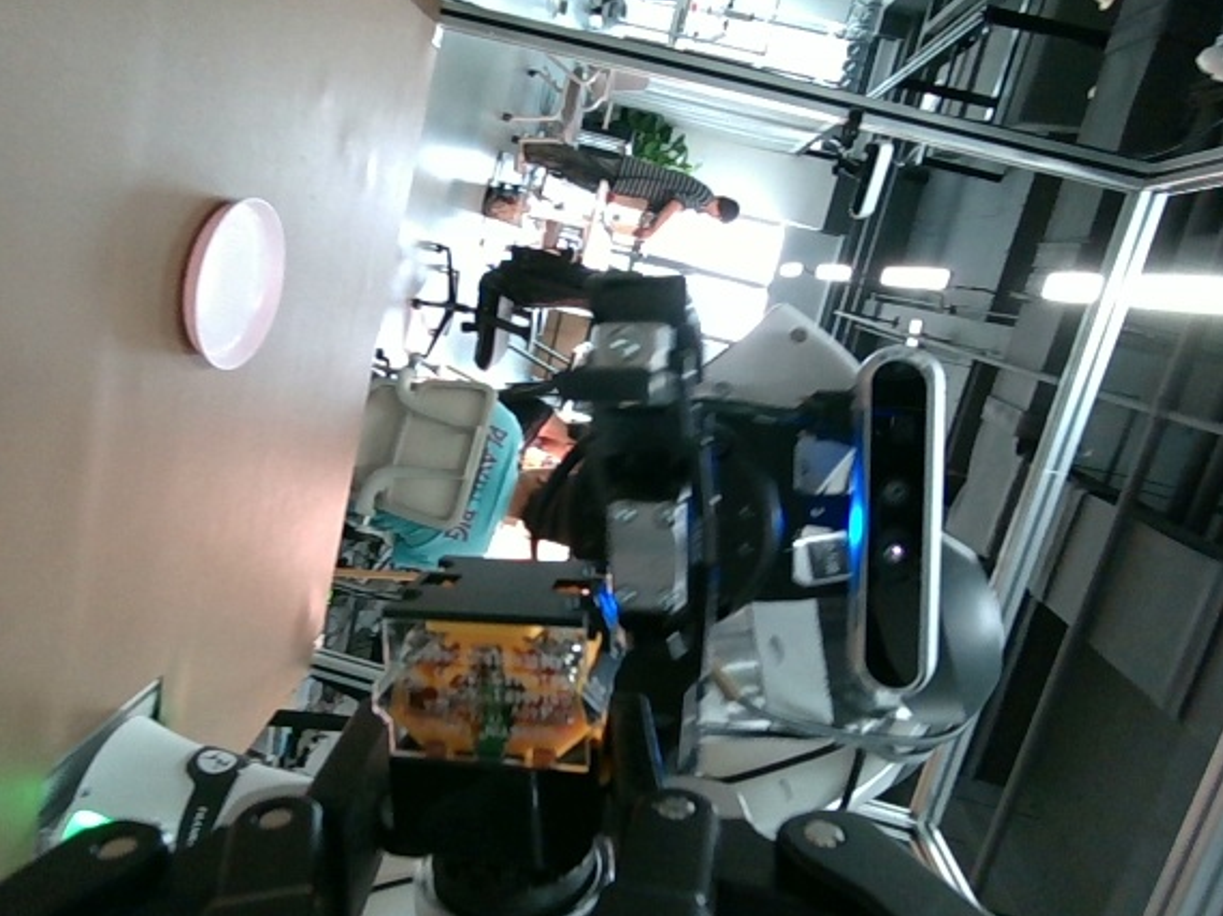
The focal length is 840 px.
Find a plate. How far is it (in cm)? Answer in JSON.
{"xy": [235, 272], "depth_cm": 86.8}
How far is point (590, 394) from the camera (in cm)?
33.7
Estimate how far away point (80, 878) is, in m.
0.102
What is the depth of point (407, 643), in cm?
16.6
